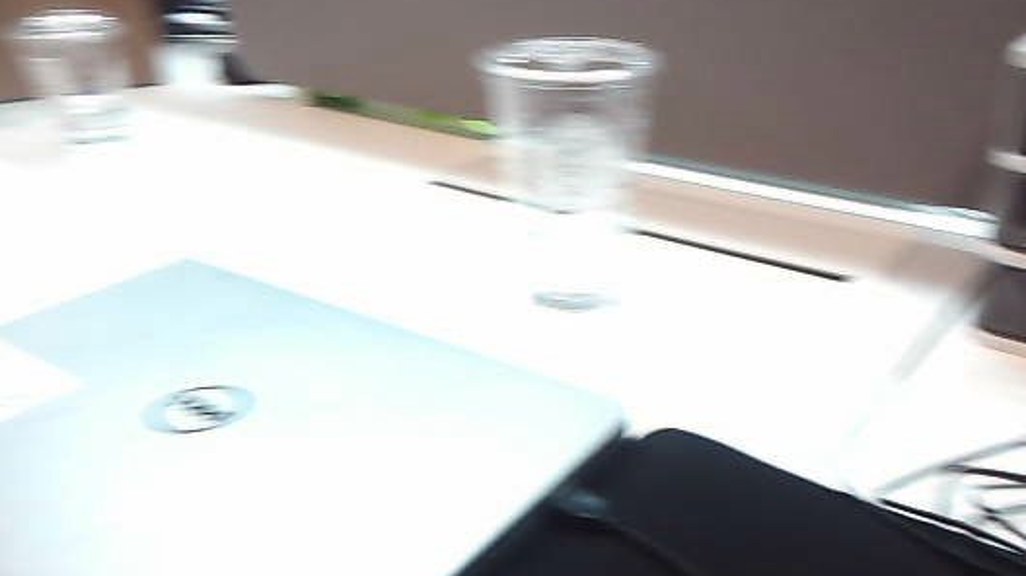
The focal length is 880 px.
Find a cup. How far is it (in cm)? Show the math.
Position in the image: (569, 98)
Opposite edges: (566, 37), (566, 308)
Span in the image = 308 - 37 = 271 px
True span ≈ 15.0 cm
Distance from the camera = focal length * true span / span in the image = 880 * 15.0 / 271 = 48.7 cm
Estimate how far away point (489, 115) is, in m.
0.86
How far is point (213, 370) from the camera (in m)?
0.43
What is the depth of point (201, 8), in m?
1.35
